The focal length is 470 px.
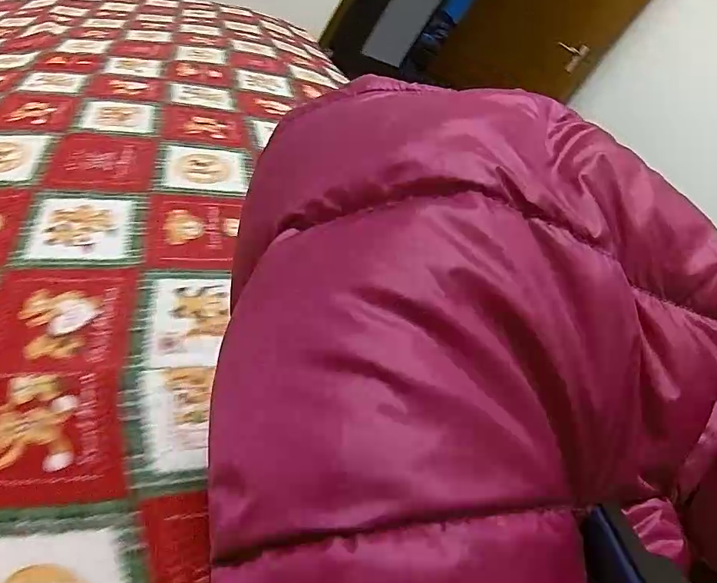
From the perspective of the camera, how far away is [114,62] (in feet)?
1.75

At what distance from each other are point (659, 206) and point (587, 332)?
50 millimetres

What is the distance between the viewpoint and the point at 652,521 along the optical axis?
9.1cm

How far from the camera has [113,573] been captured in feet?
0.49

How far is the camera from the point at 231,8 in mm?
1044

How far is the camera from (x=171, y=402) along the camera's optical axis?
224mm

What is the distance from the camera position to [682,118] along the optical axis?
1.52m

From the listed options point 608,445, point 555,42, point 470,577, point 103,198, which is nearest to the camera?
point 470,577

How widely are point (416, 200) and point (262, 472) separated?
0.06 meters

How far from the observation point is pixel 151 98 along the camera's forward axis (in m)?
0.48

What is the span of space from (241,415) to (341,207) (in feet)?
0.15

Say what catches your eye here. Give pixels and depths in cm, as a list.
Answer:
- magenta puffer jacket (448,395): 7.1 cm

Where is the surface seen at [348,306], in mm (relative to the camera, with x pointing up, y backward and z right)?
(-2, -80, -2)

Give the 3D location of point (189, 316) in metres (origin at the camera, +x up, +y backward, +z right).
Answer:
(-0.011, -0.272, -0.102)

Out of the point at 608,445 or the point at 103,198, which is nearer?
the point at 608,445

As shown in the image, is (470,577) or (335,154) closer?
(470,577)

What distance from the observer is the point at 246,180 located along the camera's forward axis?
0.41 meters

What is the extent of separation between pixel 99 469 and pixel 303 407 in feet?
0.54
